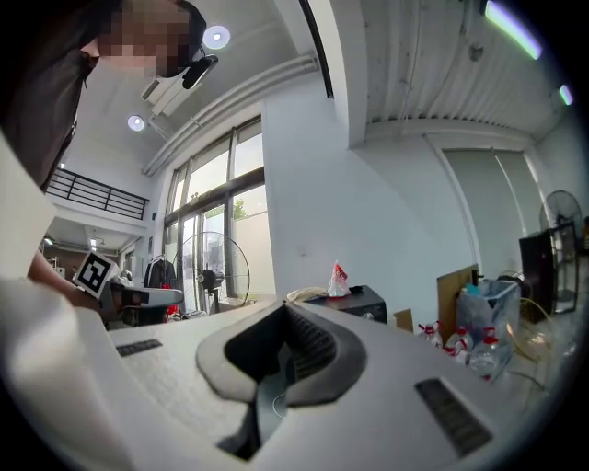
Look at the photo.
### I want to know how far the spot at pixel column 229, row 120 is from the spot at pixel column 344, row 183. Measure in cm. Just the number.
313

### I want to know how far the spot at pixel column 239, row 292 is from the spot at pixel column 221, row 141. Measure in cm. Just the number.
358

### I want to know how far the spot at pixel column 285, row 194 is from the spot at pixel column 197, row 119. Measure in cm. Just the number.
317

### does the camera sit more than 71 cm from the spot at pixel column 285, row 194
yes

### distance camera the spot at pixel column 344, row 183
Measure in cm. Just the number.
144

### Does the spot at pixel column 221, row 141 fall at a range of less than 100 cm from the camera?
no

